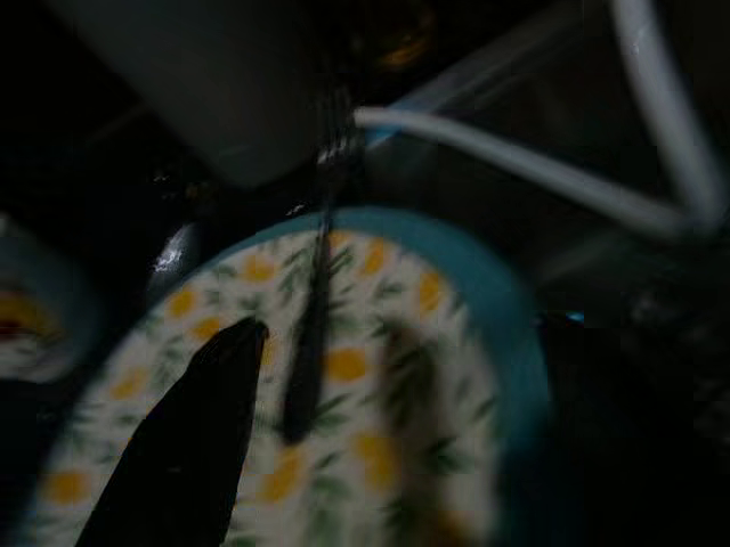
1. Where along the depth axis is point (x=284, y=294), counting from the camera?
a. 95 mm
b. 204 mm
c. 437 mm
b.
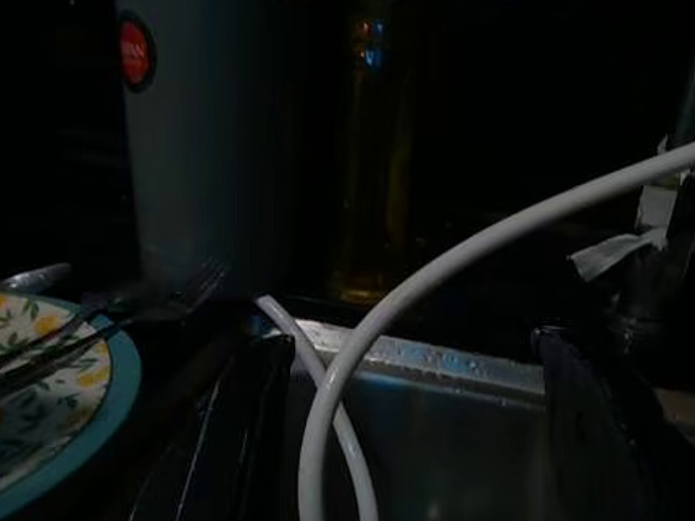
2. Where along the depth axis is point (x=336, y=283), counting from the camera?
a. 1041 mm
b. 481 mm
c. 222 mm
b.
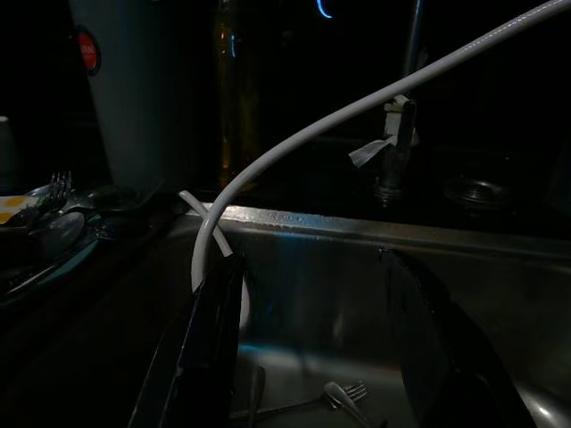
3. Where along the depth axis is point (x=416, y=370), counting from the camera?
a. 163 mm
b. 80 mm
b.
